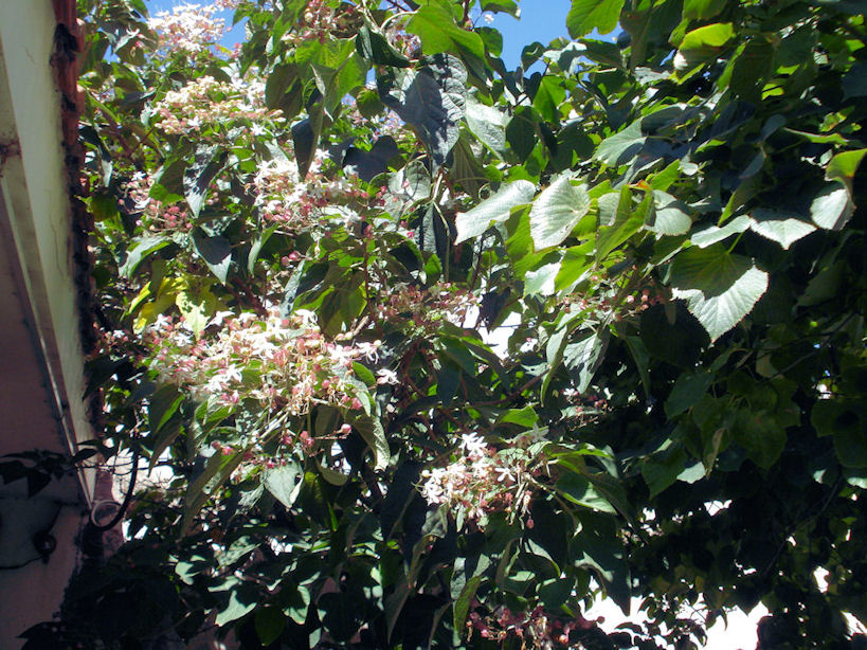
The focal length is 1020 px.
**Question:** Can you measure the green leaf at x=429, y=101 to the black cable at x=126, y=497?
**Answer:** 0.91 metres.

**Question:** i need the depth for the black cable at x=126, y=497
**Answer:** 1.75 metres.

**Question:** Determine the physical width of the green leaf at x=429, y=101.
**Answer:** 0.09 metres.

**Question:** Depth of the green leaf at x=429, y=101 from the viewer?
**Answer:** 1.26 metres.

**Question:** If I'm looking through this camera, how far away is the flower cluster at x=256, y=363?
**Answer:** 1.28 metres.

